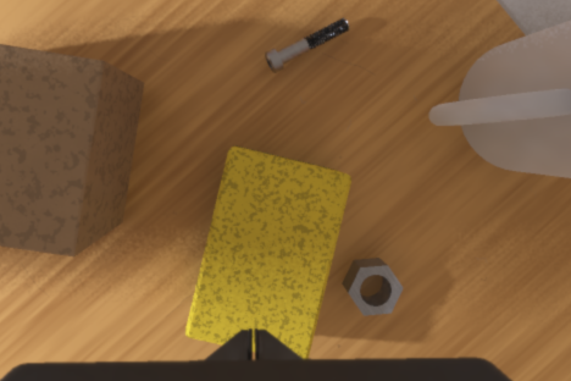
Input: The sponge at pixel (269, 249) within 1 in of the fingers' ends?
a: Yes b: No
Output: b
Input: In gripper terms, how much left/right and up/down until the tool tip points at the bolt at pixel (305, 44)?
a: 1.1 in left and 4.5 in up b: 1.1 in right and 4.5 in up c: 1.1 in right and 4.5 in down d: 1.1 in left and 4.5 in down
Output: b
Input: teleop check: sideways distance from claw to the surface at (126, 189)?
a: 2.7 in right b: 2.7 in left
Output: b
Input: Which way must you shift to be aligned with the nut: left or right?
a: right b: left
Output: a
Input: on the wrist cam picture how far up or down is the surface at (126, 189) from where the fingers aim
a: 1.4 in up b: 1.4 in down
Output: a
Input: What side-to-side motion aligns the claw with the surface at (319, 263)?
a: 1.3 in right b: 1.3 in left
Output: a
